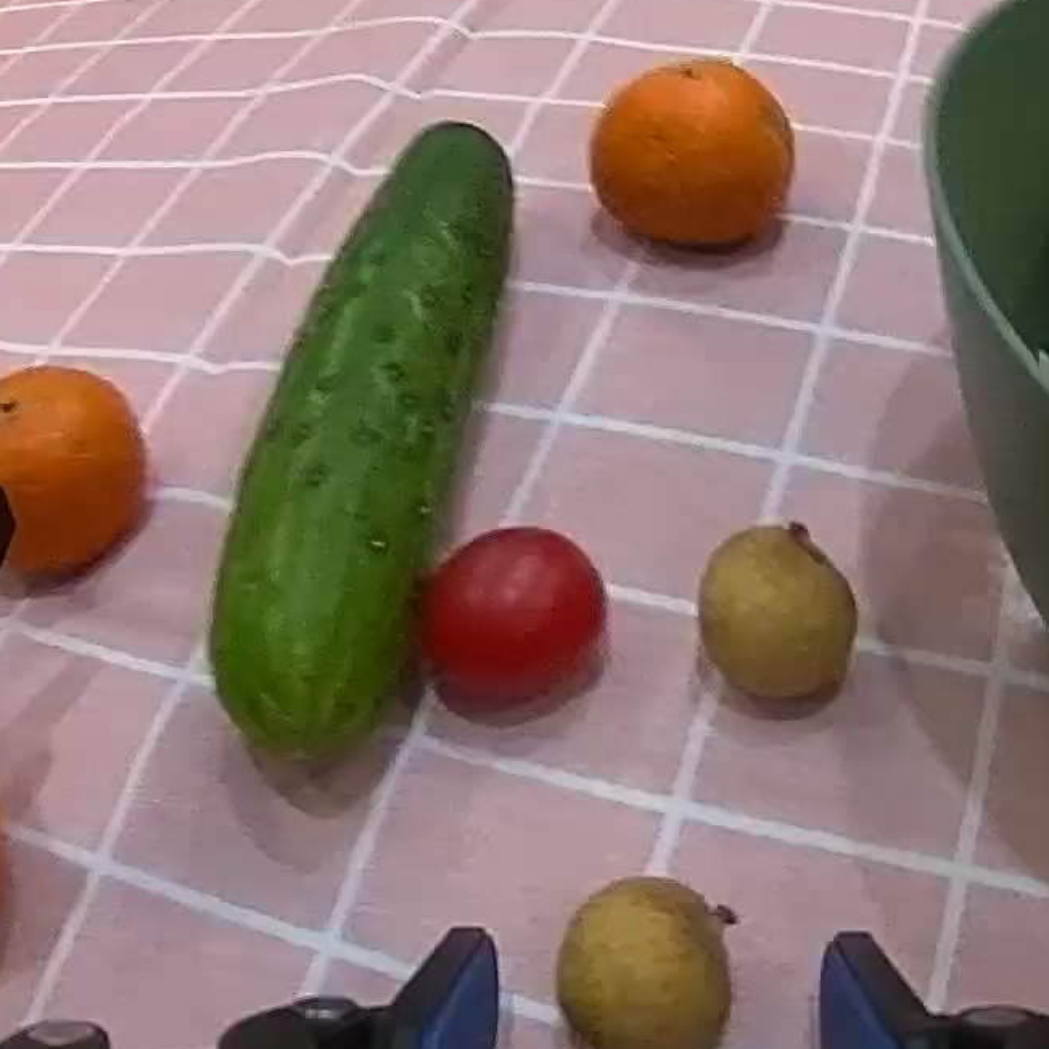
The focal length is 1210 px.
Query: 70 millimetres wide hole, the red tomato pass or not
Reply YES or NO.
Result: YES.
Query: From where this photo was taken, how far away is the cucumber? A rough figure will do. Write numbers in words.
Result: One hundred ninety-four millimetres.
